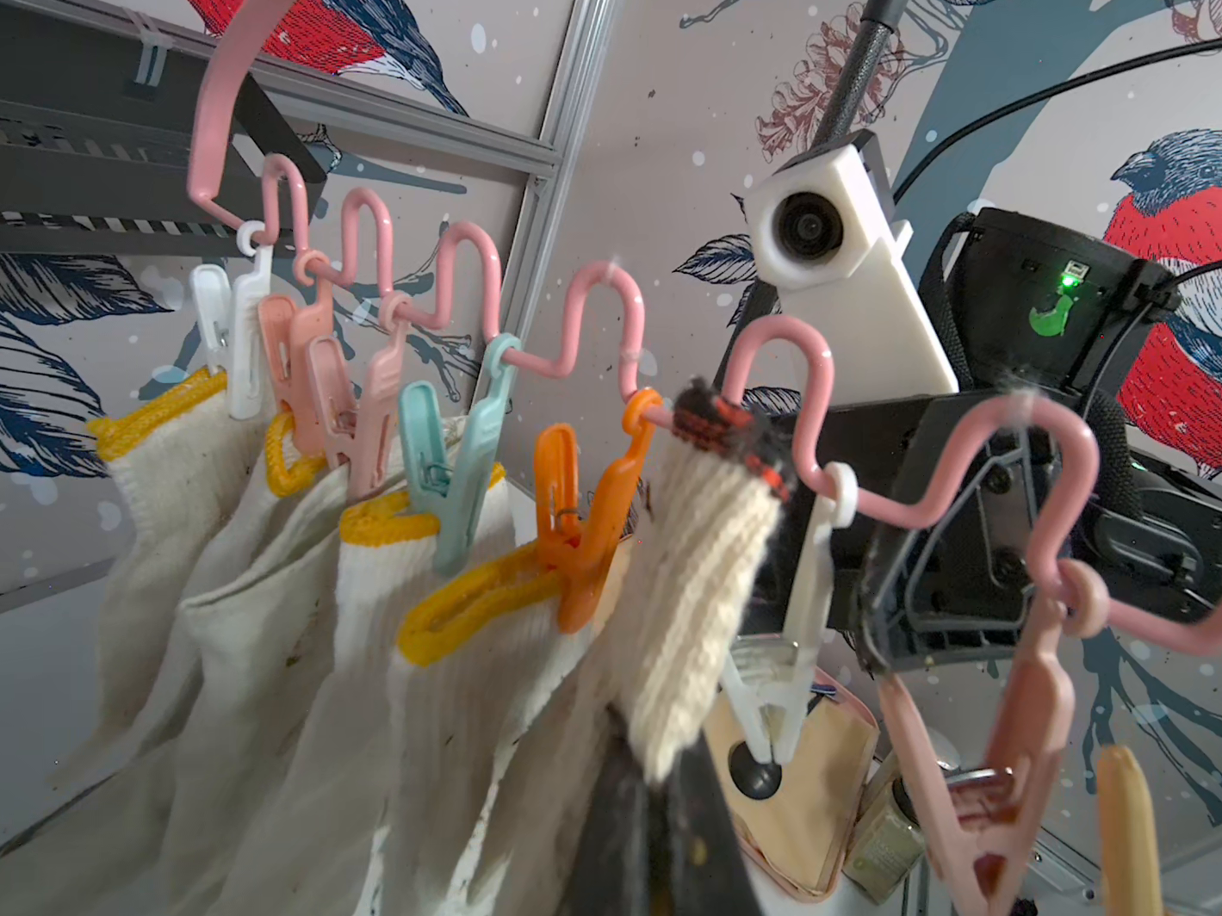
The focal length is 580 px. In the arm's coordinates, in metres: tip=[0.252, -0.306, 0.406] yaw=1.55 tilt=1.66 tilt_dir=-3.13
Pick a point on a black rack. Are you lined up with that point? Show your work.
Black rack: pixel (66, 178)
Spot straight below the gripper: (646, 734)
Offset right in the picture ~ -0.294 m
Offset up in the picture ~ 0.235 m
Picture right, in the arm's axes = (cos(yaw), sin(yaw)) = (cos(1.55), sin(1.55)) = (0.021, 1.000)
Picture up, in the arm's axes = (-sin(yaw), cos(yaw)) = (-1.000, 0.021)
Move = offset right * picture right + offset up * picture up = -0.294 * (0.021, 1.000) + 0.235 * (-1.000, 0.021) = (-0.241, -0.289) m
New position = tip + move = (0.252, -0.306) + (-0.241, -0.289) = (0.011, -0.595) m
Distance to move = sqrt((-0.241)**2 + (-0.289)**2) = 0.376 m
Lined up (within 0.02 m)? 0.376 >= 0.02, so no
